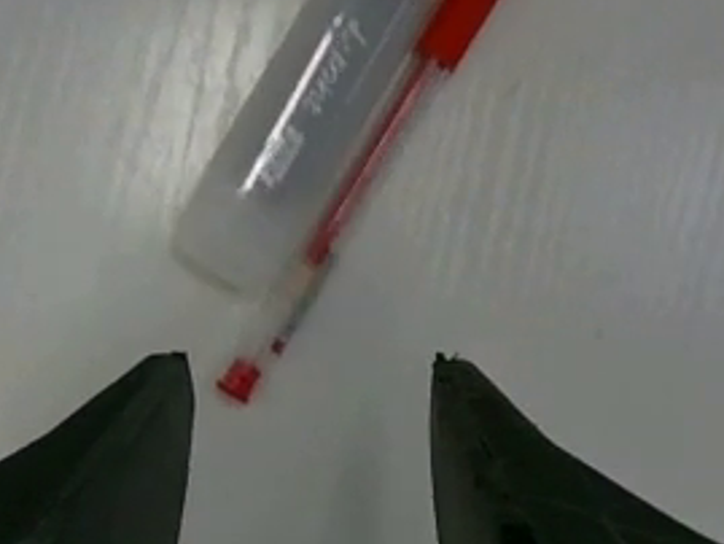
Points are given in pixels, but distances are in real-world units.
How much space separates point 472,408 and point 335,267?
10.9cm

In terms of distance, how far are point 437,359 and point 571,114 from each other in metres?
0.062

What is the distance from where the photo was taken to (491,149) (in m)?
0.234

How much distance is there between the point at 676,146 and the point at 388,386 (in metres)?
0.085

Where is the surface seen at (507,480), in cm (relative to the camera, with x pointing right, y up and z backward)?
(1.3, -1.9, -9.9)

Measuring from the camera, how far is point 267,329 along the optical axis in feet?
0.749

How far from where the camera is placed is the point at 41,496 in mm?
94

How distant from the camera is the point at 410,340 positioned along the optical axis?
23.3cm

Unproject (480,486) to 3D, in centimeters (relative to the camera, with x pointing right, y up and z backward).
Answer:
(1.1, -2.0, -10.1)

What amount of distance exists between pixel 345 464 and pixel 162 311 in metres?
0.052

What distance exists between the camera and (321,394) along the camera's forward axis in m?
0.230

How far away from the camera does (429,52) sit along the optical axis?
22.6 cm

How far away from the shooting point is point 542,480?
99 millimetres

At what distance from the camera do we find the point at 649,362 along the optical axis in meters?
0.240

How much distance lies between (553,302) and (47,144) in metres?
0.115

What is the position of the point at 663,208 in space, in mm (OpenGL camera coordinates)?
(68, 14, -239)

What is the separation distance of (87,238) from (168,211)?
1.8 centimetres

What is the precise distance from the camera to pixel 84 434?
113 mm
